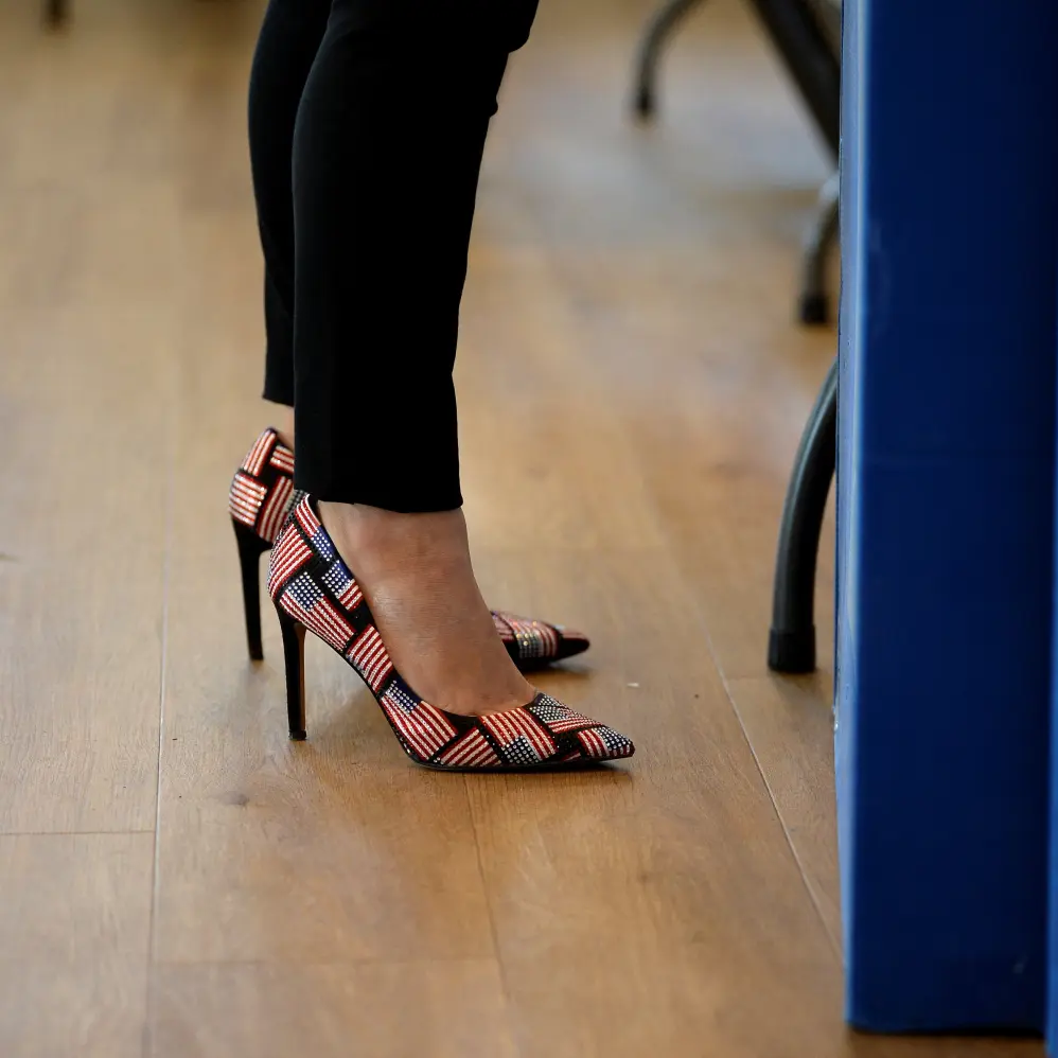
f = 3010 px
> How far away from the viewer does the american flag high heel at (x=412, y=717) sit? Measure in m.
roughly 1.79 meters
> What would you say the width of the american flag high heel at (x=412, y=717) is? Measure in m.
roughly 0.07 meters
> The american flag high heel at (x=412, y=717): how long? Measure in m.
roughly 0.22 meters
